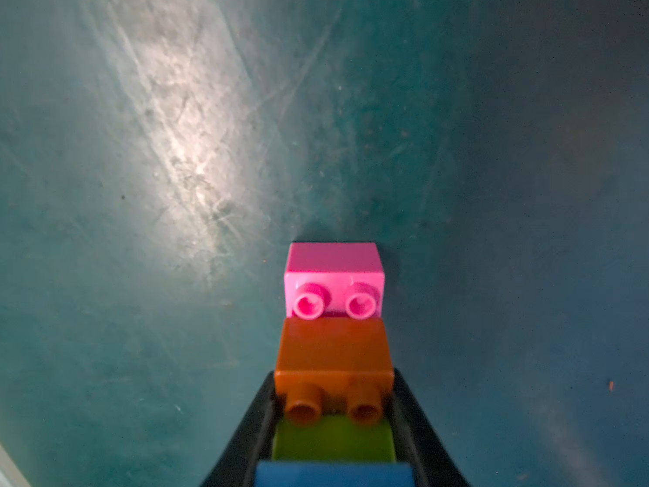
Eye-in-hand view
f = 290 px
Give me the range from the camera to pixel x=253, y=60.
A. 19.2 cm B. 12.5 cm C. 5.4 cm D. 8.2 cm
D
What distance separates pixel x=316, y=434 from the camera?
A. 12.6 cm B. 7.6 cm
B
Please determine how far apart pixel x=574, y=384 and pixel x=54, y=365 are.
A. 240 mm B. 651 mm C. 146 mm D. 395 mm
A
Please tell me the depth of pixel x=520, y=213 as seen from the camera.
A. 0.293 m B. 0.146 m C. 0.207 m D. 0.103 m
D
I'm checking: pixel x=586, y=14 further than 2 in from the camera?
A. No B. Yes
B
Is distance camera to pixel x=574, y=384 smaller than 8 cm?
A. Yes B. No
B
